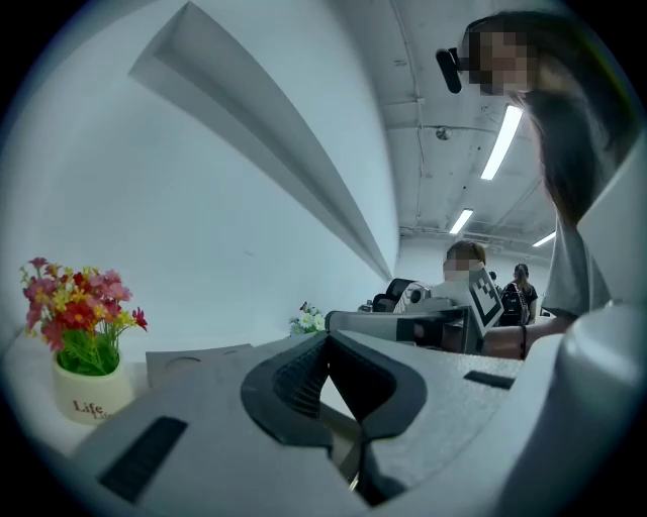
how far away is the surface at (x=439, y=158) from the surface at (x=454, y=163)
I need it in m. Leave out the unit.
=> 0.3
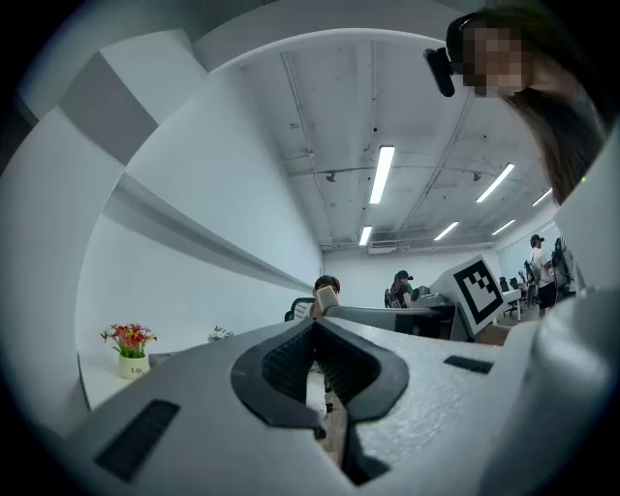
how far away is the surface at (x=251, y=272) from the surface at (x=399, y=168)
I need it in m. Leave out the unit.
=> 3.1
